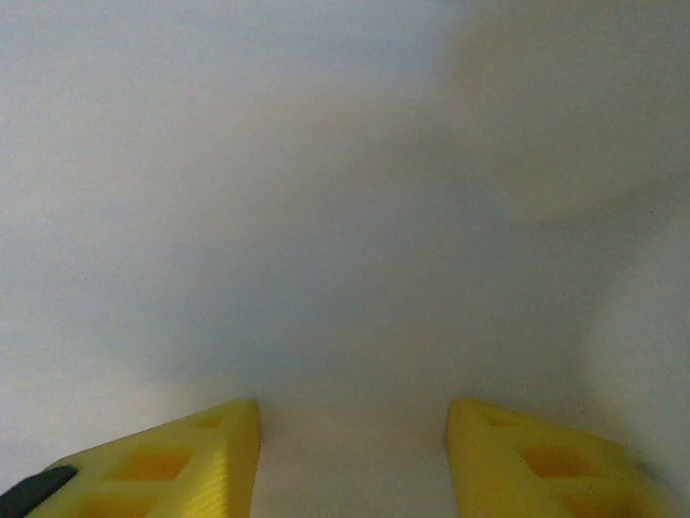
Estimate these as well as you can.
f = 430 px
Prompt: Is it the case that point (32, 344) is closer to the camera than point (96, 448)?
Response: No

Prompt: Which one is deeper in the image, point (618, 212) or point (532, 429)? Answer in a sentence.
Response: Given point (532, 429) and point (618, 212), the farther one from the lens is point (618, 212).

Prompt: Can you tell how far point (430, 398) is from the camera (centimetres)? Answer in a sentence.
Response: In this image, the depth of point (430, 398) is roughly 9.9 cm.

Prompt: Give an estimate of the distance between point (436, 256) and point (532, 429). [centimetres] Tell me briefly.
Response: Straight-line distance, point (436, 256) to point (532, 429): 4.0 cm.

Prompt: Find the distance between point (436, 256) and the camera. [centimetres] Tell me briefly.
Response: The depth at point (436, 256) is 9.6 cm.

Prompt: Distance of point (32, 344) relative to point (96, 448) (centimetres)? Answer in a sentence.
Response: Point (32, 344) lies at a distance from point (96, 448) of about 4.0 cm.

